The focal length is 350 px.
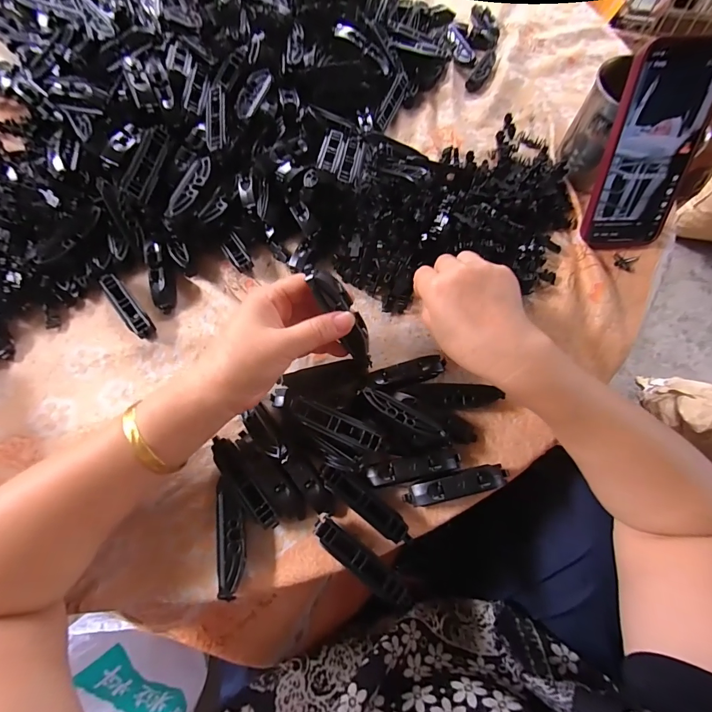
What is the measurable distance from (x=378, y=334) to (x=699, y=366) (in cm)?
108.8

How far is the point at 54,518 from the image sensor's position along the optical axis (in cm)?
21.5

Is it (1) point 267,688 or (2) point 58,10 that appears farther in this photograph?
(2) point 58,10

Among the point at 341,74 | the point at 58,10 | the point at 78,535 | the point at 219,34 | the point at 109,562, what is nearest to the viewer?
the point at 78,535

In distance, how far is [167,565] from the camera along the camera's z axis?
0.260 meters

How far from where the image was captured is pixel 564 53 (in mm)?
476

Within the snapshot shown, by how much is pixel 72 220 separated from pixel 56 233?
0.72 inches

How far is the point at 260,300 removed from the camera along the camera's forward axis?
0.244m

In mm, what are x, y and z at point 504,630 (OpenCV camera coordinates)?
(135, 250, 314)

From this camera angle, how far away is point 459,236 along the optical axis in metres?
0.346

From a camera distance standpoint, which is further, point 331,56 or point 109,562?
point 331,56

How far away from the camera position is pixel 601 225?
0.348 m

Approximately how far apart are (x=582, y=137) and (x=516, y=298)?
9.60 inches

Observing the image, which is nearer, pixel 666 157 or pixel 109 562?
pixel 109 562

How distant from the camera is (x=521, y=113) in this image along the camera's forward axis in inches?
17.02

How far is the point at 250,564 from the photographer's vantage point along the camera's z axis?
26.1cm

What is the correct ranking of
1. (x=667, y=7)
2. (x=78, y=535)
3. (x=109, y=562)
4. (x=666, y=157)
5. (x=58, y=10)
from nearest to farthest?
(x=78, y=535)
(x=109, y=562)
(x=666, y=157)
(x=58, y=10)
(x=667, y=7)

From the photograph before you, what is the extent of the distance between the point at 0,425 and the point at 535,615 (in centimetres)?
49.7

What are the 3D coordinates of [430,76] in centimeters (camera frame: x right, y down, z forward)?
(9.2, -34.5, 44.7)

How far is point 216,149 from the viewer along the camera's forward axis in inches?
13.27

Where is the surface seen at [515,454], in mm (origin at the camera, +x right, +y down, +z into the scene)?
(132, 82, 290)

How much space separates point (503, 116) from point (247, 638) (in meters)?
0.607

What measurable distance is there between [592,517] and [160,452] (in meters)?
0.345
